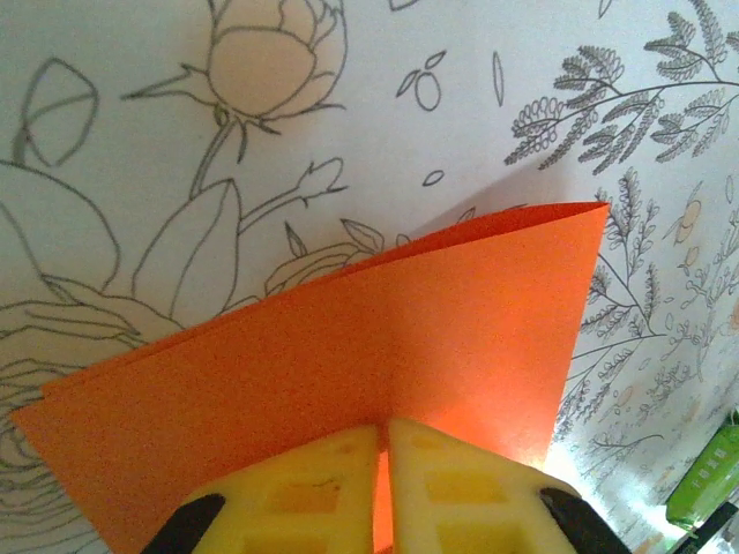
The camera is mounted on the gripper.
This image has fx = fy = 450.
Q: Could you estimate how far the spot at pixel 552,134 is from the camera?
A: 8.6 cm
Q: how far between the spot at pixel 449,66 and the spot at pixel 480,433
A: 8.4 cm
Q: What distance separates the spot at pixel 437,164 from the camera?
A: 7.4 cm
